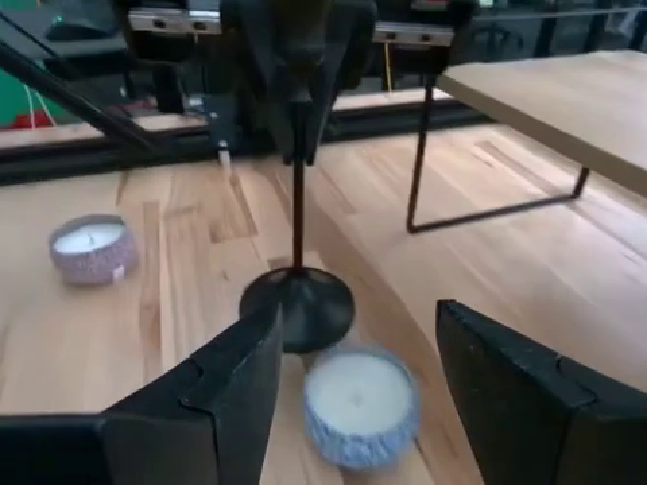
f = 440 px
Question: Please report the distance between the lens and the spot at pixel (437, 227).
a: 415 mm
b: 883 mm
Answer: a: 415 mm

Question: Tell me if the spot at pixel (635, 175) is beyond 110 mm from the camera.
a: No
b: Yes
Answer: b: Yes

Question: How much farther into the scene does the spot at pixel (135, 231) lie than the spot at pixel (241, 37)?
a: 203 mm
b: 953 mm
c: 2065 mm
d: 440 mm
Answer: a: 203 mm

